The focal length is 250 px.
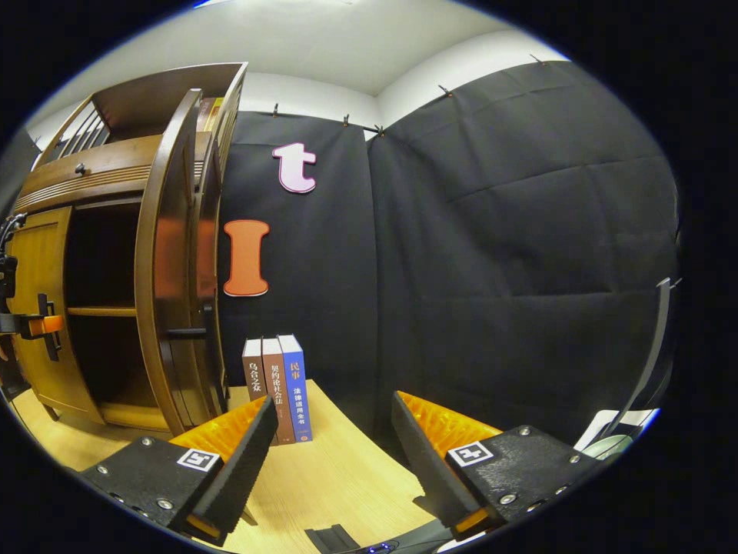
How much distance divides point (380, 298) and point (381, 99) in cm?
253.9

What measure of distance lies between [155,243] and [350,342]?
1.061 m

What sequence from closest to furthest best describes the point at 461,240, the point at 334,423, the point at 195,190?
the point at 195,190
the point at 334,423
the point at 461,240

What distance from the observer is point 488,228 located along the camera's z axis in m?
0.725

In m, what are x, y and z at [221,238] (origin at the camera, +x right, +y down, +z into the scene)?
(-0.589, -0.181, 0.854)

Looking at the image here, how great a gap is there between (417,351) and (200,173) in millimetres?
983

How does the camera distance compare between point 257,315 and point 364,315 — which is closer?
point 257,315

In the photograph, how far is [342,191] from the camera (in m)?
1.139

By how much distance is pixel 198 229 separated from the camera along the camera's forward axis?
1.178ft

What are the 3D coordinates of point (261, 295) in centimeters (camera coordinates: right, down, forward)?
(-43.7, 8.8, 93.7)

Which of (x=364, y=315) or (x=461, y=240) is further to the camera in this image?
(x=364, y=315)

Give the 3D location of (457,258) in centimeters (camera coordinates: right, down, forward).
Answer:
(31.4, -7.5, 83.5)

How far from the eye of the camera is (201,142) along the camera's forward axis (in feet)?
1.111

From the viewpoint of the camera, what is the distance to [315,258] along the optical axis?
1055mm

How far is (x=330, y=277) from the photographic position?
3.542ft

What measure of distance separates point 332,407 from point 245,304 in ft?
1.871

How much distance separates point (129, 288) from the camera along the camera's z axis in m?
0.515

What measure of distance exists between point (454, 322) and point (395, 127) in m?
1.149

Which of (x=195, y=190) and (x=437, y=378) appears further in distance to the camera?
(x=437, y=378)

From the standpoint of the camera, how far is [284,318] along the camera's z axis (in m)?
0.978

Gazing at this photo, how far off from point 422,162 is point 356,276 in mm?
664

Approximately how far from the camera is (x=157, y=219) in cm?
10.1

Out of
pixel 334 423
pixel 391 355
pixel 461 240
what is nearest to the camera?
pixel 334 423
